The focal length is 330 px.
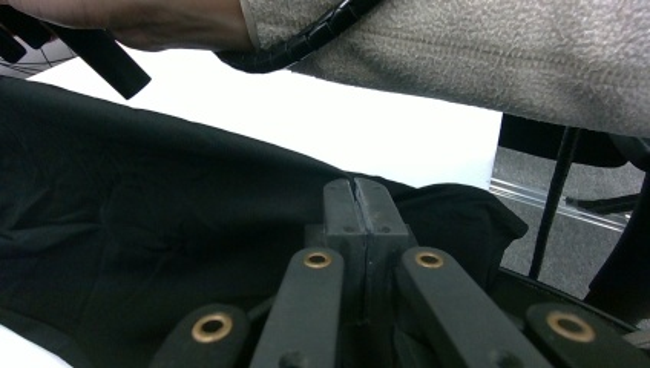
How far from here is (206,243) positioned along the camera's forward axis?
0.250m

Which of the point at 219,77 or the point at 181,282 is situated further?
the point at 219,77

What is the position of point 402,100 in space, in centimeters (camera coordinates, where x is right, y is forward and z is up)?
(9.7, 41.2, 10.4)

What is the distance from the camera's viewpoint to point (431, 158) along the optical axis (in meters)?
0.339

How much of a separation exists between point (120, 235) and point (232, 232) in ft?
0.272

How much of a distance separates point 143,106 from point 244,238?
0.234 metres

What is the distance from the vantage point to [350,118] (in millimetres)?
381

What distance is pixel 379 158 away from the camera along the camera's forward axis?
13.22 inches

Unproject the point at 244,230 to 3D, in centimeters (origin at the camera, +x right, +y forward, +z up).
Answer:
(-6.1, 25.3, -3.5)

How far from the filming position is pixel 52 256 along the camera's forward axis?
0.787ft

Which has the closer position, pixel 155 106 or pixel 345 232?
pixel 345 232

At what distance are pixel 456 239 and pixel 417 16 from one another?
0.590 ft

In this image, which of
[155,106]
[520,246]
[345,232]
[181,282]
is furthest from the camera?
[520,246]

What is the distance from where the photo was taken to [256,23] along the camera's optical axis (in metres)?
0.165

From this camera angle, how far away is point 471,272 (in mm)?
255

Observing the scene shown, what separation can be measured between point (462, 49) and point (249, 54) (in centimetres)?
10.8

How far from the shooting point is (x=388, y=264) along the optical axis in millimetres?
84

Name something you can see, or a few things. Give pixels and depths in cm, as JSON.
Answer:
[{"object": "garment", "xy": [155, 215], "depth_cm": 25.3}]
